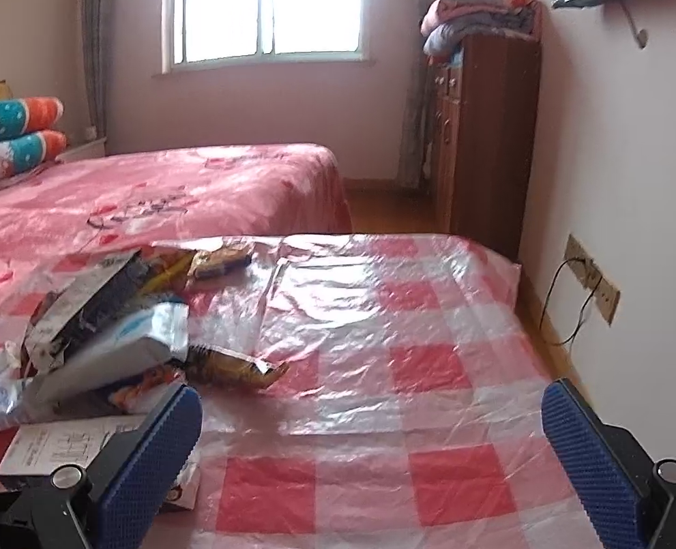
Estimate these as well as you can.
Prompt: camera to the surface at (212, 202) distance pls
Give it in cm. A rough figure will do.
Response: About 100 centimeters

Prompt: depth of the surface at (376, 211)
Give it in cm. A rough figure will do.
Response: About 236 centimeters

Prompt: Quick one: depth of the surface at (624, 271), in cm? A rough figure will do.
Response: About 80 centimeters

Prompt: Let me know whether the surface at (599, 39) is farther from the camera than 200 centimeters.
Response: No

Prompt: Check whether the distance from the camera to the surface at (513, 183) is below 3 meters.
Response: Yes

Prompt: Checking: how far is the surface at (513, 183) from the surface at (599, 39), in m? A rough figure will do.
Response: About 0.74 meters

